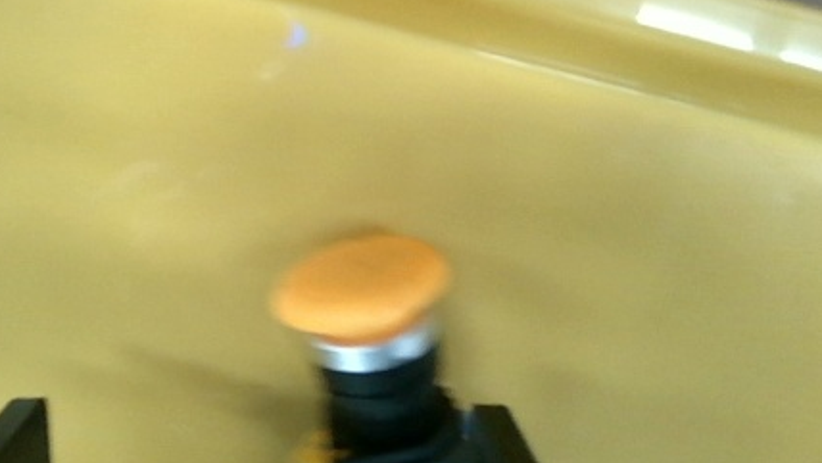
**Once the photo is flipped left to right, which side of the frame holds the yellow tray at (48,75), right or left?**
right

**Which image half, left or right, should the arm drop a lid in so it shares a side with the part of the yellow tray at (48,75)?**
left

